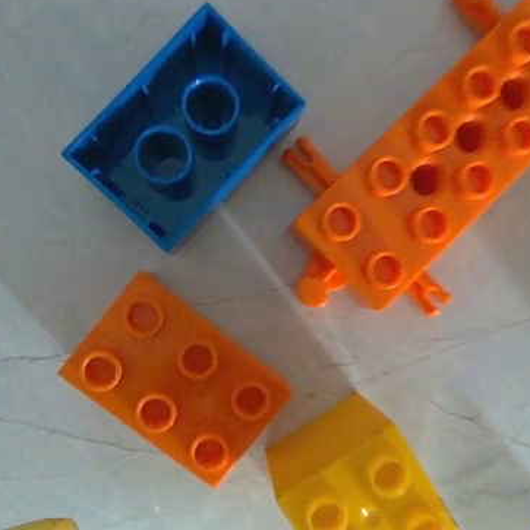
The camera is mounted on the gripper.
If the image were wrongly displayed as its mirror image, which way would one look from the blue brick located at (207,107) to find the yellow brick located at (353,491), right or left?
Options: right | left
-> left
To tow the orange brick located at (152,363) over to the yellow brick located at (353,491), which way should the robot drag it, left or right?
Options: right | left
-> right
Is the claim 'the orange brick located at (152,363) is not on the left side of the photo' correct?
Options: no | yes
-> no
